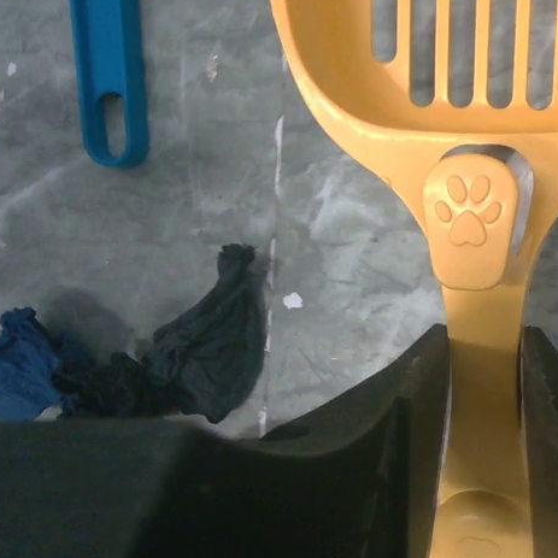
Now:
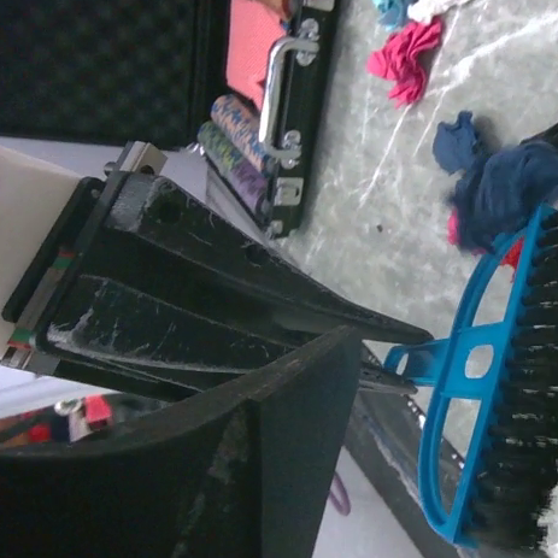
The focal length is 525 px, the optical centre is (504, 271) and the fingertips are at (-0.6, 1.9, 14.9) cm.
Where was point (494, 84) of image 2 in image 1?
[66, 249]
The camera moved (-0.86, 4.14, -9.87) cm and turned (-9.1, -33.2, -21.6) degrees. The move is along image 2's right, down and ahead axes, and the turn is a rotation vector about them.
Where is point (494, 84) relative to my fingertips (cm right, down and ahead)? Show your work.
In image 1: (66, 249)
Lens distortion: small, but the point shifts too little to triangulate reliably
Depth ≈ 33.4 cm
Right of the camera = (x - centre x) * depth / focal length = (494 - 504) * 33.4 / 525 = -0.6 cm
Down from the camera = (y - centre y) * depth / focal length = (84 - 271) * 33.4 / 525 = -11.9 cm
From the fingertips = (right, down, depth) - fingertips = (-0.6, -11.9, 33.4) - (-0.6, 1.9, 14.9) = (0.0, -13.8, 18.5) cm
Between the fingers? no
